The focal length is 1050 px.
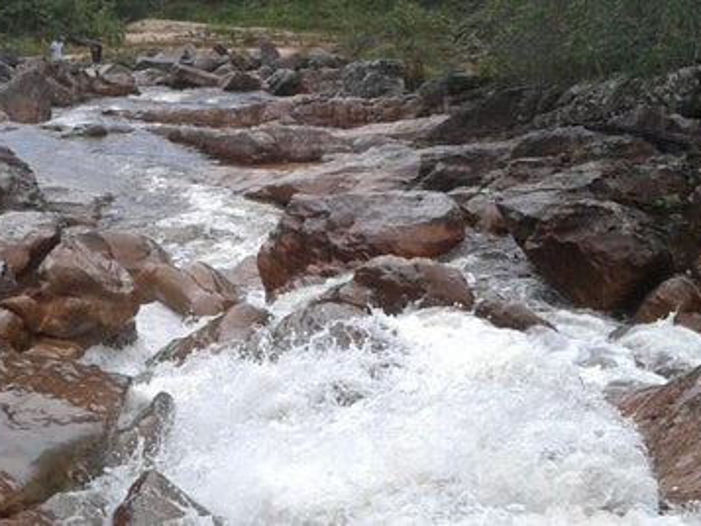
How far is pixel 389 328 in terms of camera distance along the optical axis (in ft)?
26.0

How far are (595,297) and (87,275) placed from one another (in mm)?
4340

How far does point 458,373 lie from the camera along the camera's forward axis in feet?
23.8

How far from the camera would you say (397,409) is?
6.51 metres

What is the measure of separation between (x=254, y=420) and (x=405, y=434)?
107 cm

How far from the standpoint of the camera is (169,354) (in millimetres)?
7961

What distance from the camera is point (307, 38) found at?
42.4 meters

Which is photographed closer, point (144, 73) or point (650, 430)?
point (650, 430)

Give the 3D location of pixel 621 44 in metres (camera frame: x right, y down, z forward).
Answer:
(4.00, -3.25, 16.01)

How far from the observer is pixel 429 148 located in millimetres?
16446

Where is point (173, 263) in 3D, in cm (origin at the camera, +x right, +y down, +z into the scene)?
(-176, 1, 1034)

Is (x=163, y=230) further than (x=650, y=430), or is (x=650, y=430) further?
(x=163, y=230)

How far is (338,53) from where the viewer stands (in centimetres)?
3398

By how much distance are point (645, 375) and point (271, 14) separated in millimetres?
41893

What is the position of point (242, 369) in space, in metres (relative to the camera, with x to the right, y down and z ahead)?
(-0.76, 0.75, 7.31)

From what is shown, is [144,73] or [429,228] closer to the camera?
[429,228]

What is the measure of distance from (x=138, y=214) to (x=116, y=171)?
3199mm

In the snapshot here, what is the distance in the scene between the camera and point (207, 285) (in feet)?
31.5

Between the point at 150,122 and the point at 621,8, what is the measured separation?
1020cm

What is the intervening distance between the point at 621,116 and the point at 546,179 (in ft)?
8.77

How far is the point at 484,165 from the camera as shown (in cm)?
1391

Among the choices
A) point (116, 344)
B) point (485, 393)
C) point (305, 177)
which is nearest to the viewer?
point (485, 393)

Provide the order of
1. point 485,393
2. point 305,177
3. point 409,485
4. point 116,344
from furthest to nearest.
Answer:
point 305,177, point 116,344, point 485,393, point 409,485
